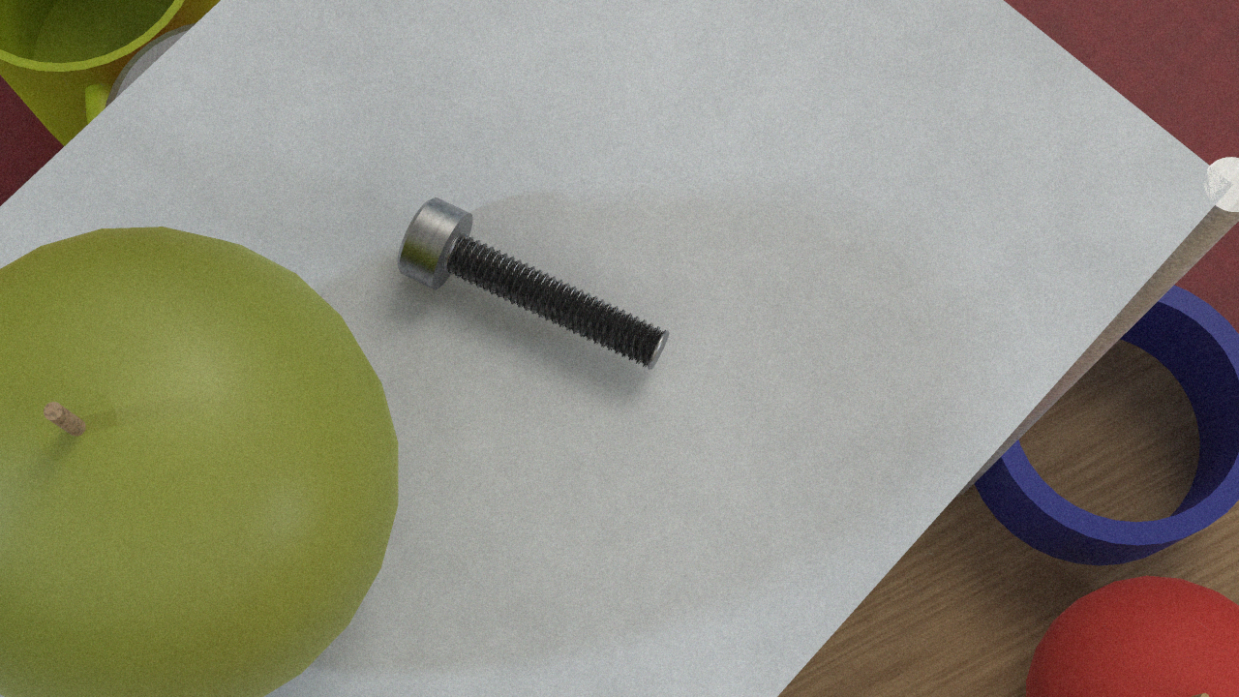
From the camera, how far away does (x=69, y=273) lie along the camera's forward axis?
0.26 m

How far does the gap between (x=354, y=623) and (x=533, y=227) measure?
79 mm

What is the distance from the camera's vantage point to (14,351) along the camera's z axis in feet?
0.81

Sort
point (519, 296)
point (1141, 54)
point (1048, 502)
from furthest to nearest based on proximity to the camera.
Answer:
point (1141, 54) > point (1048, 502) > point (519, 296)

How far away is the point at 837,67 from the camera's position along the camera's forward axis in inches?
13.08

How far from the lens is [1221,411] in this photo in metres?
0.60

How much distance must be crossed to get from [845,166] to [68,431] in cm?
15.4

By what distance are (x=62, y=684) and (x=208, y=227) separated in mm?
103

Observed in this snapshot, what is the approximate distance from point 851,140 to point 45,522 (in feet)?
0.53

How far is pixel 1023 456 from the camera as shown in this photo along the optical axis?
1.870 feet

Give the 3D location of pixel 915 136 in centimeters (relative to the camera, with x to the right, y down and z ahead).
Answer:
(5.5, -4.0, 32.9)

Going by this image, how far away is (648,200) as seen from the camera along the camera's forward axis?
1.069 ft

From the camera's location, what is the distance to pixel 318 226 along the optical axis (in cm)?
32.5

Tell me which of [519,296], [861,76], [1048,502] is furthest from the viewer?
[1048,502]

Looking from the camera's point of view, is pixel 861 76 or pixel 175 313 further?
pixel 861 76

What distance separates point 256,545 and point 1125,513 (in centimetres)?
43.2

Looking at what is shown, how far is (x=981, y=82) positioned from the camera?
13.04 inches

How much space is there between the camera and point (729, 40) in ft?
1.10

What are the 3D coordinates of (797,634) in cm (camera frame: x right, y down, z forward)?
(3.1, 5.0, 30.5)

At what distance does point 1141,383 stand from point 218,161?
398 mm

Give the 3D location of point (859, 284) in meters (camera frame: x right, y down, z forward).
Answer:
(0.044, -0.012, 0.321)

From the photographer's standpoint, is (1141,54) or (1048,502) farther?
(1141,54)
